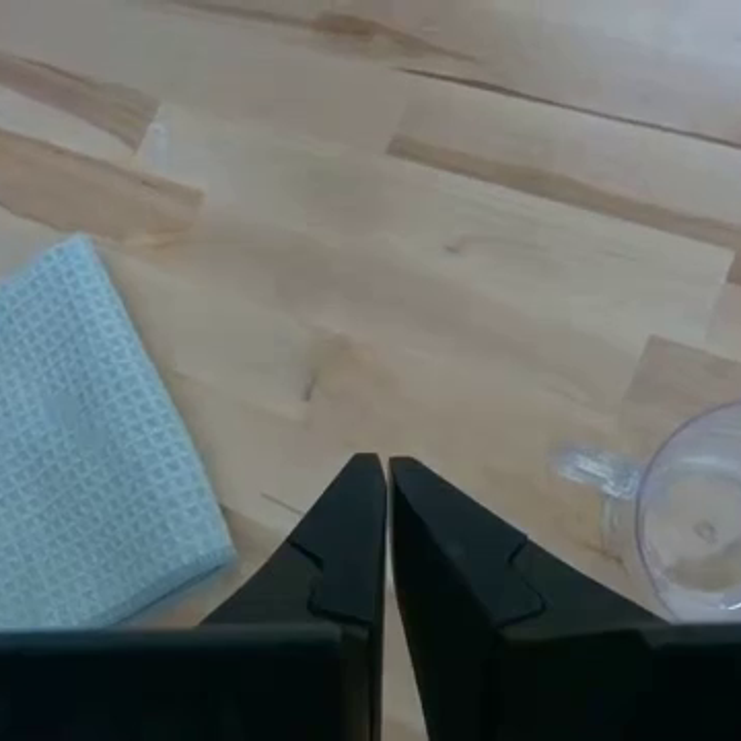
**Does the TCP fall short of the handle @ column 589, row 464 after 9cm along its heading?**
Yes.

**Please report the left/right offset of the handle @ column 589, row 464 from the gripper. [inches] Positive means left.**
-3.5

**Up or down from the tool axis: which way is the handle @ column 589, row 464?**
down

